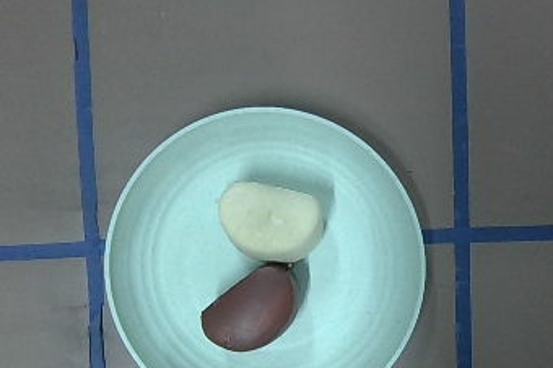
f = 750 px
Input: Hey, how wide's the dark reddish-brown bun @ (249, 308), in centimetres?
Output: Best guess: 3.9 centimetres.
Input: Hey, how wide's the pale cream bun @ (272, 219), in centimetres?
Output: Best guess: 6.4 centimetres.
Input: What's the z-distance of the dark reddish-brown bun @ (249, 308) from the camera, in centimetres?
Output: Around 45.1 centimetres.
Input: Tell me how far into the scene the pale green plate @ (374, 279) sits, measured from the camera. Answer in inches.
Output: Close to 19.3 inches.
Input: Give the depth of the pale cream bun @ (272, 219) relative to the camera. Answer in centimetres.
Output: Somewhere near 44.9 centimetres.
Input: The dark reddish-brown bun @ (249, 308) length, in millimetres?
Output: 60 millimetres end to end.
